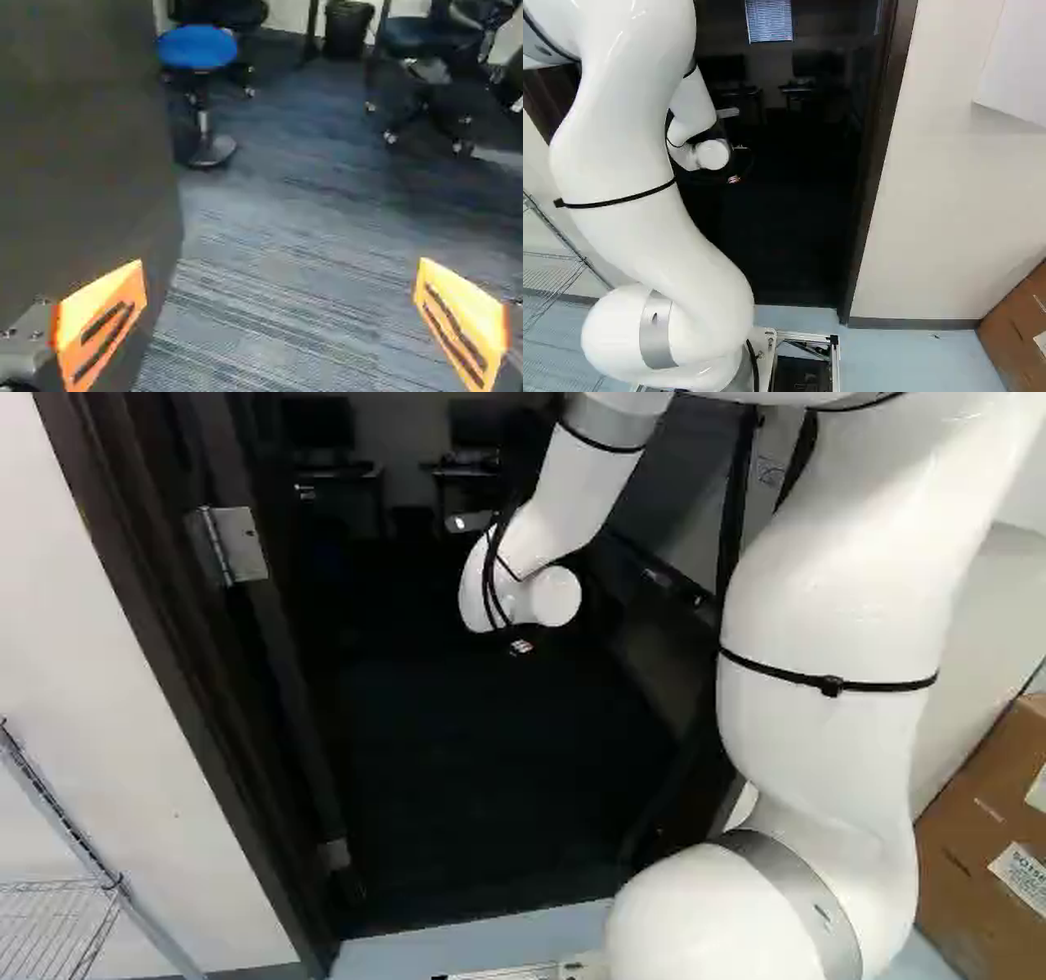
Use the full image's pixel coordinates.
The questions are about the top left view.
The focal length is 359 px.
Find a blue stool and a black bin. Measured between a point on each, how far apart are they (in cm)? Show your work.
Blue stool: pixel (199, 48), depth ≈ 138.5 cm
Black bin: pixel (350, 30), depth ≈ 275.8 cm
Gap across the image ≈ 111.0 cm
Depth gap = 275.8 − 138.5 = 137.3 cm
Distance = √(gap across the image² + depth gap²) = √(111.0² + 137.3²) = 176.6 cm
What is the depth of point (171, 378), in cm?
97.7
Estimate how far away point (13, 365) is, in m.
0.114
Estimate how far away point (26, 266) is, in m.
0.488
